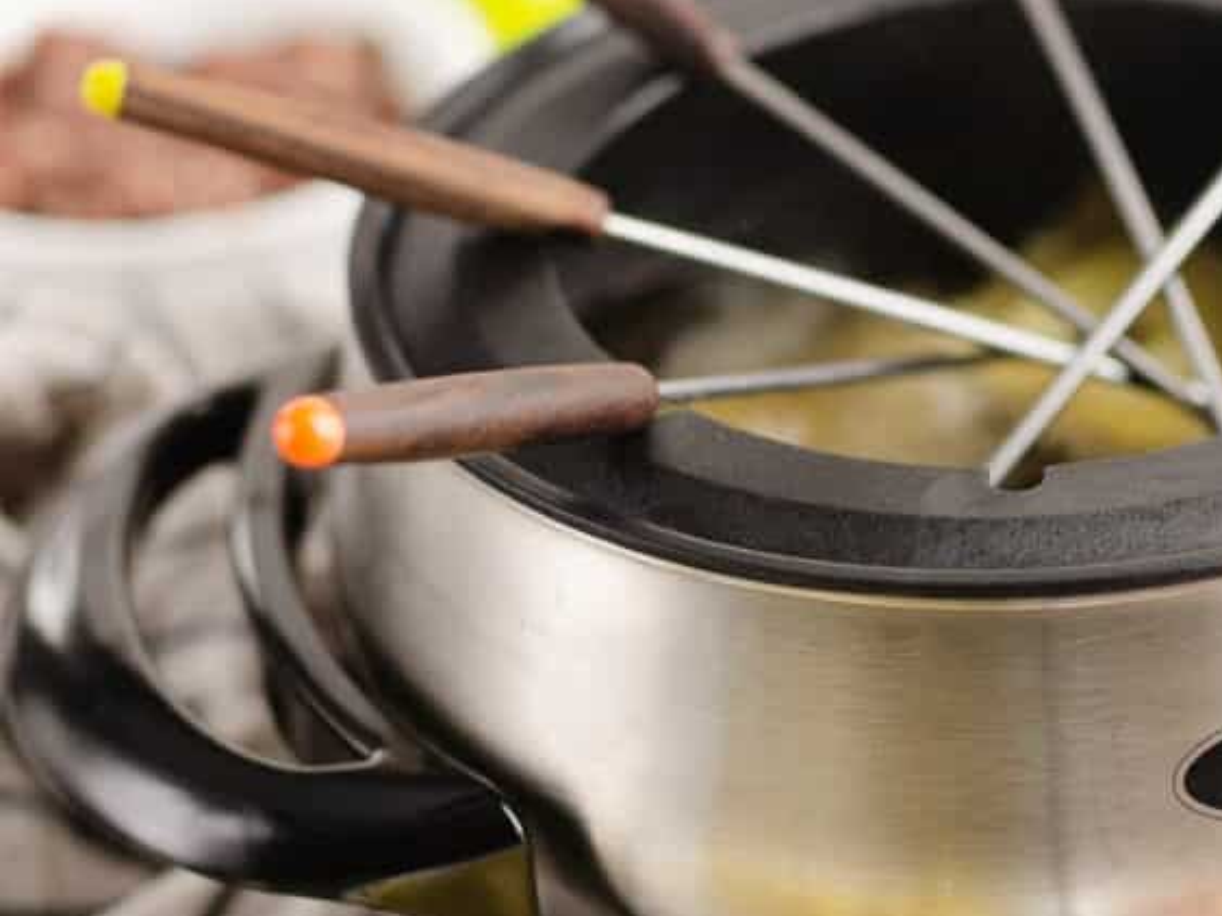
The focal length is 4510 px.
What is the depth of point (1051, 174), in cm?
75.8
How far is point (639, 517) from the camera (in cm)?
62.2
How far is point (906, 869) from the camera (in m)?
0.626
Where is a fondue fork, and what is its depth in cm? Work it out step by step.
Pixel: (500, 194)
Opposite edges: (83, 79), (1123, 372)
Apparent size = √((1123 - 83)² + (372 - 79)²) = 1080 px
Real size ≈ 15.7 cm
Depth = focal length · real size / apparent size = 4510 · 15.7 / 1080 = 65.6 cm
